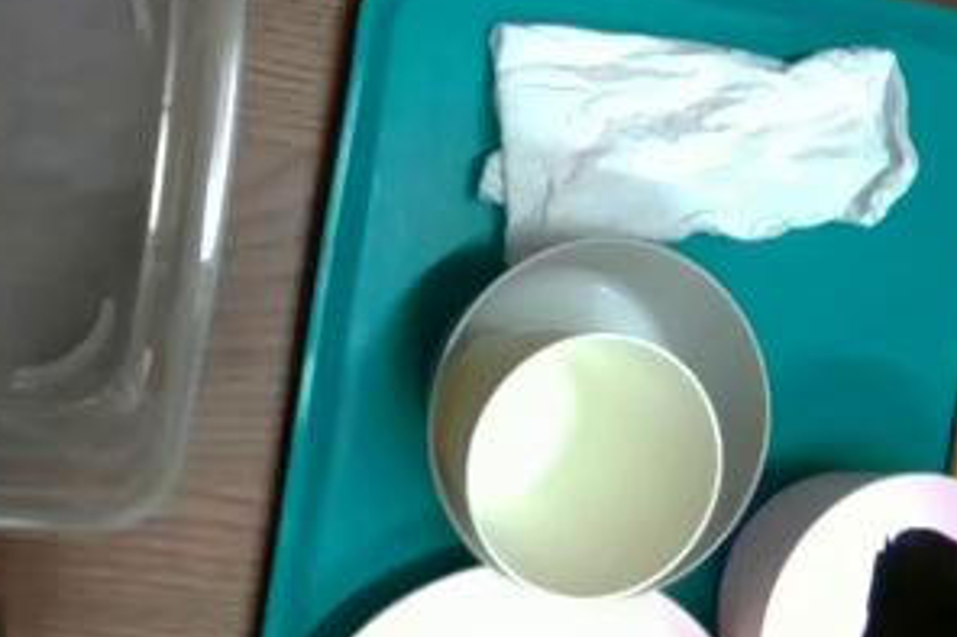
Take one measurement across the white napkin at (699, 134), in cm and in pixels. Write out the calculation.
Real size ≈ 6.8 cm
Edge pixels: (699, 46), (699, 231)
Size in pixels = 231 − 46 = 185 px
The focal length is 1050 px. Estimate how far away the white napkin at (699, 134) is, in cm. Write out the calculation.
Depth = focal length × real size / size in pixels = 1050 × 6.8 / 185 = 38.6 cm
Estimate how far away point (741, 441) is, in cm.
36.3
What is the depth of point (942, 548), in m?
0.087
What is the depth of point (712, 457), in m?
0.305
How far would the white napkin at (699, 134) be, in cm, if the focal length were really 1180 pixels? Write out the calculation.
Depth = focal length × real size / size in pixels = 1180 × 6.8 / 185 = 43.4 cm
